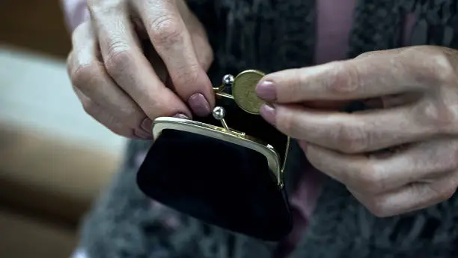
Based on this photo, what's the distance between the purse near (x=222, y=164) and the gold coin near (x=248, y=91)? 6.0 centimetres
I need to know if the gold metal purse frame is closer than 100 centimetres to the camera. Yes
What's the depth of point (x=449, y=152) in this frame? 56.5 centimetres
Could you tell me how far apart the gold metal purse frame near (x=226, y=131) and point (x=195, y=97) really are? 2.7 centimetres
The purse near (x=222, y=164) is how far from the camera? 61.2 centimetres
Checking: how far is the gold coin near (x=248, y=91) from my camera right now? 57.2 centimetres
